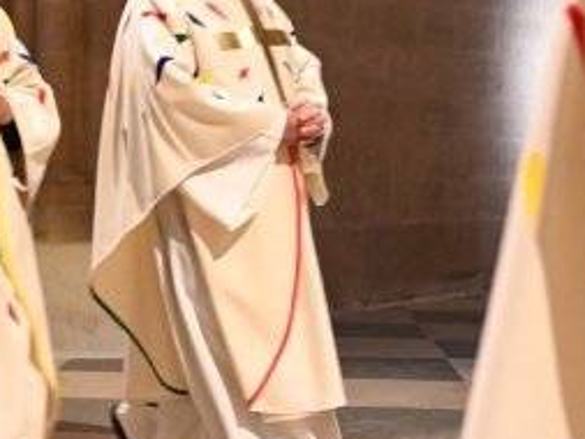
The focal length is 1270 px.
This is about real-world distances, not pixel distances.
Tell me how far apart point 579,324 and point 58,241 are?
570 cm

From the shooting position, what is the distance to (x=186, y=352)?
3.44 meters

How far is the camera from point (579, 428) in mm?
1438

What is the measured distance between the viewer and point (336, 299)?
8.84m

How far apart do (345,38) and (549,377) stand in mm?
7586

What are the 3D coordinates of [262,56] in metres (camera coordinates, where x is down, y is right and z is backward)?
(-0.47, -0.09, -3.72)

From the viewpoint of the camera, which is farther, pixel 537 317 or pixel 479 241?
pixel 479 241

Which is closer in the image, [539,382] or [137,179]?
[539,382]

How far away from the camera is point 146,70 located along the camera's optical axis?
11.5 ft

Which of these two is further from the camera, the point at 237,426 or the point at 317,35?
the point at 317,35

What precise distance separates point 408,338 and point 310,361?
4.46 metres

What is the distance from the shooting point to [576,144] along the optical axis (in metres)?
1.51

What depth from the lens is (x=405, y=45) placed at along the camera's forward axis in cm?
950

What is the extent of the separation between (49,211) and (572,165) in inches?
224

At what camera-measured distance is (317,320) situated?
3.49 m

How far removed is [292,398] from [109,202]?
803 mm

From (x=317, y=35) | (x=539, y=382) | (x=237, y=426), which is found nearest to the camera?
(x=539, y=382)

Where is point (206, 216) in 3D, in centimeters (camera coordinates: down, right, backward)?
(-1, -23, -341)

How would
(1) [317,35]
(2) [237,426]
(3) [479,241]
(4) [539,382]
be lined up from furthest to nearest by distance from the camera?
(3) [479,241]
(1) [317,35]
(2) [237,426]
(4) [539,382]

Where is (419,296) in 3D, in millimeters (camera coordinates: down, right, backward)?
(582, 929, -9724)

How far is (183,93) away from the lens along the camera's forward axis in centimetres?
343

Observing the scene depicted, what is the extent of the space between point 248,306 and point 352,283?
222 inches

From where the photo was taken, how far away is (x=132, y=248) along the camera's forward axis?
3.73 meters
